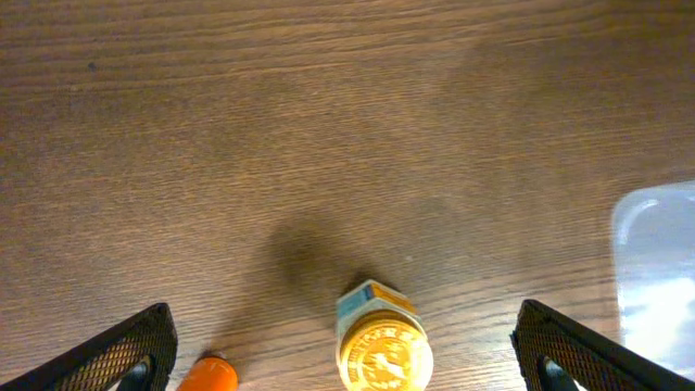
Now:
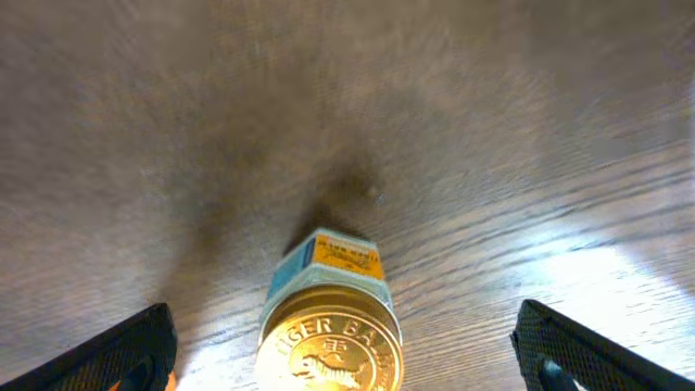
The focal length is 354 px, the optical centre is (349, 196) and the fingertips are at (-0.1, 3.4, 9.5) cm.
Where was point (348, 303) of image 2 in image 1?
[400, 320]
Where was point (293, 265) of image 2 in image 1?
[357, 299]
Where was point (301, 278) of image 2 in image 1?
[369, 305]
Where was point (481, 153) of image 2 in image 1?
[483, 243]
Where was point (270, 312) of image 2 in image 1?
[350, 324]
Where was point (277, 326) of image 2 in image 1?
[355, 332]
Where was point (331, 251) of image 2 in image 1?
[383, 293]
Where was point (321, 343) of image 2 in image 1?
[384, 344]
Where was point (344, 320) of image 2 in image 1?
[398, 330]
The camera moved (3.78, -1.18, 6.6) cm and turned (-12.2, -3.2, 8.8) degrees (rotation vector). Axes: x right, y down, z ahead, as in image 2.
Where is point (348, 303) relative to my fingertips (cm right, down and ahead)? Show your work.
In image 1: (400, 320)
Lens distortion: small
Without the rotation = (400, 320) rotated by (12.2, 3.2, -8.8) degrees = (430, 231)
Shift in x = 430 − 348 = 82 px
Pixels from centre = 430 − 349 = 81 px
Depth = (focal length × move right − pixels from centre × move ahead) ÷ shift = (354 × 3.78 − 81 × 6.6) ÷ 82 = (1338.12 − 534.6) ÷ 82 = 803.52 ÷ 82 = 9.8 cm
Right of the camera = (x − centre x) × depth ÷ focal length = (348 − 349) × 9.8 ÷ 354 = 0.0 cm
Down from the camera = (y − centre y) × depth ÷ focal length = (303 − 196) × 9.8 ÷ 354 = 3.0 cm
Offset = (right, down, depth) − fingertips = (0.0, 3.0, 9.8) − (-0.1, 3.4, 9.5) = (0.1, -0.4, 0.3) cm
Between the fingers? yes
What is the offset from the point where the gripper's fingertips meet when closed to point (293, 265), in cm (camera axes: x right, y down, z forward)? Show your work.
In image 1: (357, 299)
Lens distortion: small
Without the rotation = (357, 299) rotated by (12.2, 3.2, -8.8) degrees = (386, 218)
Shift in x = 386 − 293 = 93 px
Pixels from centre = 386 − 349 = 37 px
Depth = (focal length × move right − pixels from centre × move ahead) ÷ shift = (354 × 3.78 − 37 × 6.6) ÷ 93 = (1338.12 − 244.2) ÷ 93 = 1093.92 ÷ 93 = 11.8 cm
Right of the camera = (x − centre x) × depth ÷ focal length = (293 − 349) × 11.8 ÷ 354 = -1.9 cm
Down from the camera = (y − centre y) × depth ÷ focal length = (265 − 196) × 11.8 ÷ 354 = 2.3 cm
Offset = (right, down, depth) − fingertips = (-1.9, 2.3, 11.8) − (-0.1, 3.4, 9.5) = (-1.8, -1.1, 2.3) cm
Between the fingers? no
